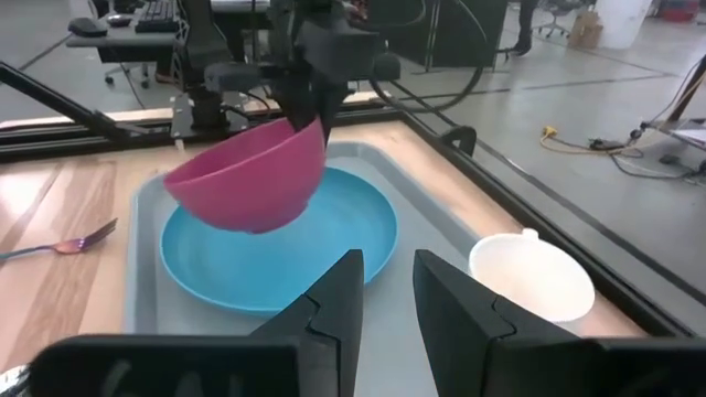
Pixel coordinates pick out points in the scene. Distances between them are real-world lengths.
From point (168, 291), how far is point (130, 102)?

2.974 m

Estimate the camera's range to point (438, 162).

0.587 m

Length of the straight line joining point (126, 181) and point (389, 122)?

0.462 m

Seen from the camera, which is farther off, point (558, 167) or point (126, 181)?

Point (558, 167)

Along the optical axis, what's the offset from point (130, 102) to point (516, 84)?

0.984 m

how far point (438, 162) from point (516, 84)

3.682 m

